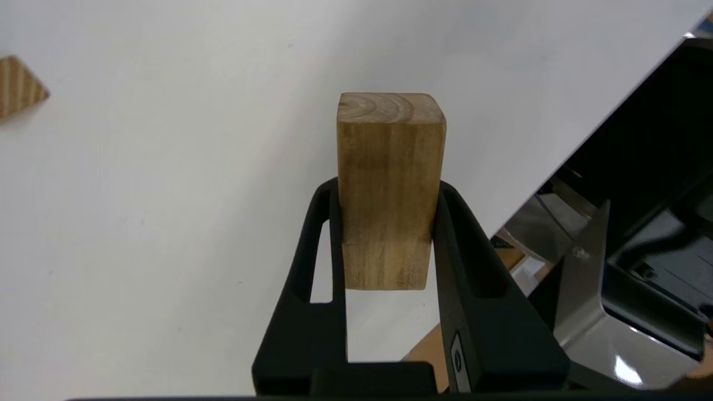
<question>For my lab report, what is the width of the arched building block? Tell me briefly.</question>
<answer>The real width of the arched building block is roughly 0.028 m.</answer>
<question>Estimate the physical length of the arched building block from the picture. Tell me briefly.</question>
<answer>The real-world length of the arched building block comes to approximately 0.064 m.</answer>
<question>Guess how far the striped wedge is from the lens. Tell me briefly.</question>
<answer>The distance between the lens and the striped wedge is 0.202 m.</answer>
